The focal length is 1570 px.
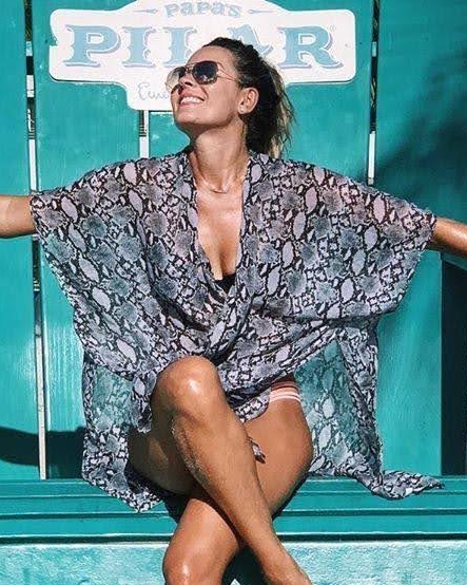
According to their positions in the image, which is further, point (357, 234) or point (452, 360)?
point (452, 360)

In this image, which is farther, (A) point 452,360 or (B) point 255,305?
(A) point 452,360

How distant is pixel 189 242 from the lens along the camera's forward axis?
2.92 m

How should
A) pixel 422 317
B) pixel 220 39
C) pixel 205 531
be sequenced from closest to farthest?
pixel 205 531 → pixel 220 39 → pixel 422 317

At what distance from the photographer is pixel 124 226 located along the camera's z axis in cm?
295

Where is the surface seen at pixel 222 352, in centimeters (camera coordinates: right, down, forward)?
(-2, 11, 289)

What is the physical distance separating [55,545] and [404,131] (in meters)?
1.47

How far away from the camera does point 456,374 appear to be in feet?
11.8

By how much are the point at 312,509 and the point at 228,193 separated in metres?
0.66

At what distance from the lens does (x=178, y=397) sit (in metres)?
2.54

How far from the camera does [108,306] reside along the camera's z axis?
9.60ft

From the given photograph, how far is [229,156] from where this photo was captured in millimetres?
2996

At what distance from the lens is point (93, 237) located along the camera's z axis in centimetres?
296

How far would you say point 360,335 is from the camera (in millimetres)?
3021

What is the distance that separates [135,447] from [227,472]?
29cm

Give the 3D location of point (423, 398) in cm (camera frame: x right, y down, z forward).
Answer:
(43, 24, 359)

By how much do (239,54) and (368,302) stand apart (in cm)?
54

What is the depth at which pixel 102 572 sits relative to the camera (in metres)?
2.64

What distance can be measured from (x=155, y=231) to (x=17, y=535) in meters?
0.64

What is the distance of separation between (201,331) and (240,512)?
458 millimetres

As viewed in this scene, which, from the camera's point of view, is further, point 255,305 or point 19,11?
point 19,11

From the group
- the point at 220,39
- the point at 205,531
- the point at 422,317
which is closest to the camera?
the point at 205,531

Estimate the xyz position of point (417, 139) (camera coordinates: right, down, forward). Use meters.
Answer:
(0.43, -0.35, 3.67)
